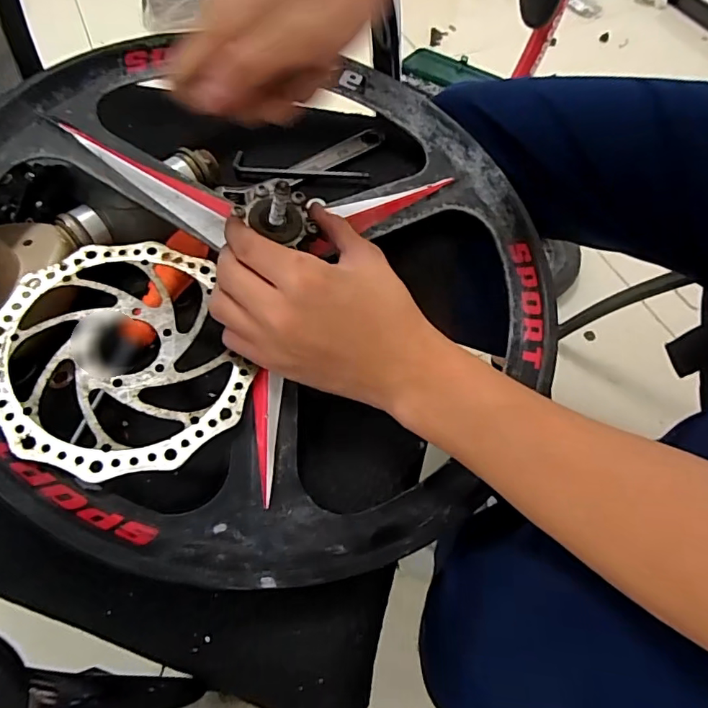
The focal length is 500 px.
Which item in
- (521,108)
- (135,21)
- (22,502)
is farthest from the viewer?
(135,21)

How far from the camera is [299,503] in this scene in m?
0.28

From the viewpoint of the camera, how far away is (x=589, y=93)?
46.6 cm

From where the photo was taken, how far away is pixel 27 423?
251mm

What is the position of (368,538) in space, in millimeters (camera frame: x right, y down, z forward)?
(7, 102, 280)

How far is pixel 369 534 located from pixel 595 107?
0.42 m

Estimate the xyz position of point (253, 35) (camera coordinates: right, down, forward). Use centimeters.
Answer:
(-4.6, -14.5, 22.3)

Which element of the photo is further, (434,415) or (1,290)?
(1,290)

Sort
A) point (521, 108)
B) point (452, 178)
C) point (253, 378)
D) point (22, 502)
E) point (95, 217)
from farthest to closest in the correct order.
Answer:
point (521, 108) → point (452, 178) → point (95, 217) → point (253, 378) → point (22, 502)

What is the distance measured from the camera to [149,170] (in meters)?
0.34

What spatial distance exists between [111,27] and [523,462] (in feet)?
6.26

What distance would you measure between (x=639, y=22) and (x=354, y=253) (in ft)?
5.31

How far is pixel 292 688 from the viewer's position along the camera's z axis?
259 millimetres

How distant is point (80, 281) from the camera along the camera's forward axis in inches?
11.72

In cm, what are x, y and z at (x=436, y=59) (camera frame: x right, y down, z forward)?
(21.4, -76.7, 131.2)

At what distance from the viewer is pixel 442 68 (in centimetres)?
129.2

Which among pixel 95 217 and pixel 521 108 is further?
pixel 521 108

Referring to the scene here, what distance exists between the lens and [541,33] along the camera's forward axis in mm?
992

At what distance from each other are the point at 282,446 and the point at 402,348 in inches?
3.58

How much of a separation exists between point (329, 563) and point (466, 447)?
93 mm

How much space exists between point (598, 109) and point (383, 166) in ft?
0.65

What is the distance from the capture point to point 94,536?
0.23m

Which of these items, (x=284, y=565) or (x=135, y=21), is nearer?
(x=284, y=565)
